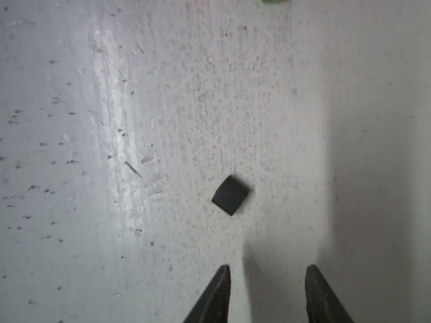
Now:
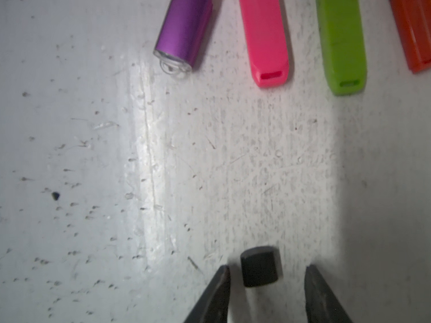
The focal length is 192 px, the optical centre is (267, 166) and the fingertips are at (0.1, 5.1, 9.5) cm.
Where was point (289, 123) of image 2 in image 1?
[219, 29]
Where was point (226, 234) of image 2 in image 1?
[162, 138]
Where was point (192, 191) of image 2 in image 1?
[123, 96]
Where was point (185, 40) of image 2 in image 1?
out of view
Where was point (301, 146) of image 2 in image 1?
[232, 53]
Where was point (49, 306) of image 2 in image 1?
out of view
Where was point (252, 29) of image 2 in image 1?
out of view
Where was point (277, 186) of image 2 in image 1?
[210, 93]
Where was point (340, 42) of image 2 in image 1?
out of view
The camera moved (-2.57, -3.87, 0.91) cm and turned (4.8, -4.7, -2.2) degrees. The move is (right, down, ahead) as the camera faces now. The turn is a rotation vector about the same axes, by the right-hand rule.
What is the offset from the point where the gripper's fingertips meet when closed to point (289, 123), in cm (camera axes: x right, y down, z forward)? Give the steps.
Same point in image 1: (219, 29)
Lens distortion: small, but non-square pixels can throw off triangulation
Depth ≈ 9.9 cm
Right of the camera = (x - centre x) · depth / focal length = (289 - 267) · 9.9 / 192 = 1.1 cm
Down from the camera = (y - centre y) · depth / focal length = (123 - 166) · 9.9 / 192 = -2.2 cm
From the fingertips = (right, down, depth) - fingertips = (1.1, -2.2, 9.9) - (0.1, 5.1, 9.5) = (1.0, -7.3, 0.4) cm
Would the fingertips close on that exact spot? no
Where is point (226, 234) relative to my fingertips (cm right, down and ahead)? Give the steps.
Same point in image 1: (162, 138)
Lens distortion: small, but non-square pixels can throw off triangulation
Depth ≈ 9.8 cm
Right of the camera ≈ -2.1 cm
Down from the camera ≈ 3.2 cm
From the fingertips = (right, down, depth) - fingertips = (-2.1, 3.2, 9.8) - (0.1, 5.1, 9.5) = (-2.2, -1.9, 0.3) cm
Would the fingertips close on that exact spot? maybe
